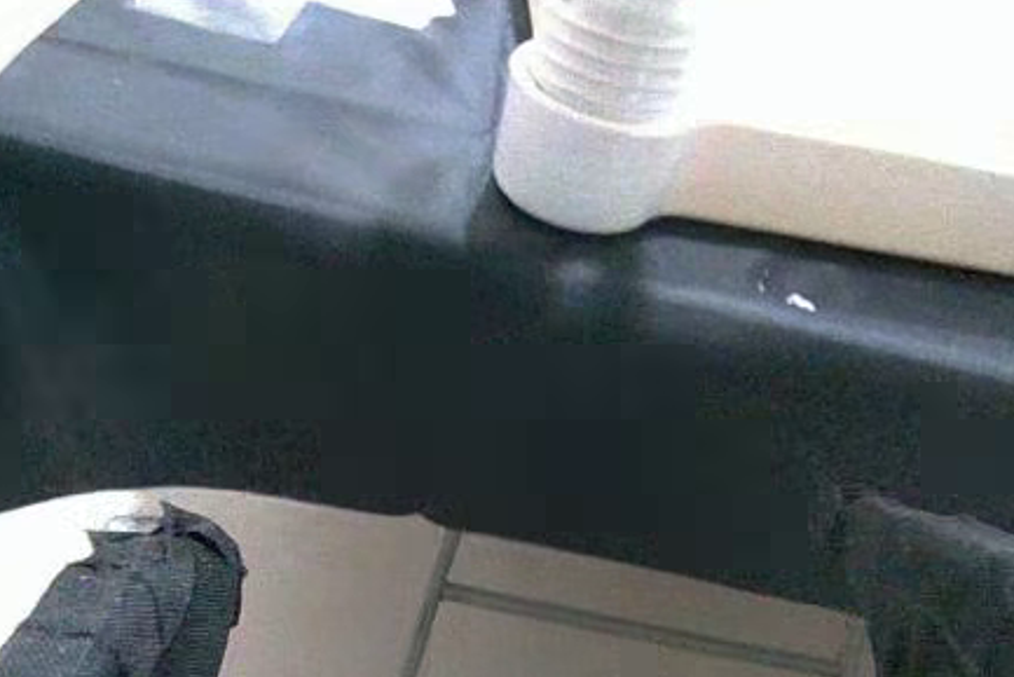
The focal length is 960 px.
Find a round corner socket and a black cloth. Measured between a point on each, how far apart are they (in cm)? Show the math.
Round corner socket: at (581, 174), depth ≈ 25.8 cm
Black cloth: at (207, 258), depth ≈ 26.5 cm
Gap in the image plane ≈ 10.5 cm
Depth gap = 26.5 - 25.8 = 0.7 cm
Distance = √(gap in the image plane² + depth gap²) = √(10.5² + 0.7²) = 10.5 cm
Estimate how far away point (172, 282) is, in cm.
27.0
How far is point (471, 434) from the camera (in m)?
0.290
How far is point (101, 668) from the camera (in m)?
0.070
